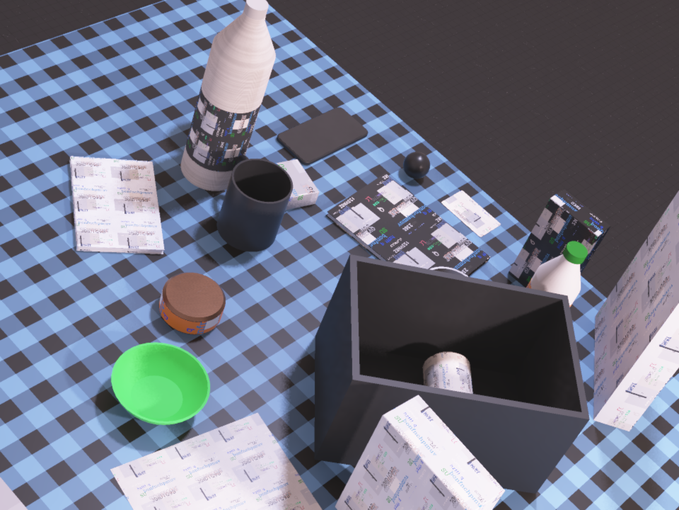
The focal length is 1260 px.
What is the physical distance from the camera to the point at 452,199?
78.51 inches

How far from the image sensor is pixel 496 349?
5.689 ft

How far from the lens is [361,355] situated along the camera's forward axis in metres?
1.720

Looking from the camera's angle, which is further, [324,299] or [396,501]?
[324,299]

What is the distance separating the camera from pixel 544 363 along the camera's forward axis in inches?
66.12

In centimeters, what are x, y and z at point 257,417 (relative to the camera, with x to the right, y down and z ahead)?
(-10.5, 20.7, 160.6)

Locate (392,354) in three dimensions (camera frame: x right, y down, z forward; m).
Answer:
(0.074, 0.137, 1.738)

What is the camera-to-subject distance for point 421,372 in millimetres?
1731

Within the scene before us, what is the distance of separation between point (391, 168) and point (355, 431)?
0.583m

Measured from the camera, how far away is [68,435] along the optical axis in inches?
59.50

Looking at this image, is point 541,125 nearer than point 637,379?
No

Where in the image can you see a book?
(115, 206)

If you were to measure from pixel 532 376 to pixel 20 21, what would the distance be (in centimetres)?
222.9

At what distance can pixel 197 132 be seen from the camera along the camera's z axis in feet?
5.896

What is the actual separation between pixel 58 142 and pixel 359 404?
64.5 cm

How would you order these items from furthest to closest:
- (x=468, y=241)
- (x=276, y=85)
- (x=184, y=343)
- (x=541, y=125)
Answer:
1. (x=541, y=125)
2. (x=276, y=85)
3. (x=468, y=241)
4. (x=184, y=343)

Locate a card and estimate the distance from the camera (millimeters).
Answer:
(471,213), 1984 millimeters

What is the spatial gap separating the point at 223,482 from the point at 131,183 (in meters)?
0.496

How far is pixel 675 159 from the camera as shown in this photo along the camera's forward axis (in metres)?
3.878
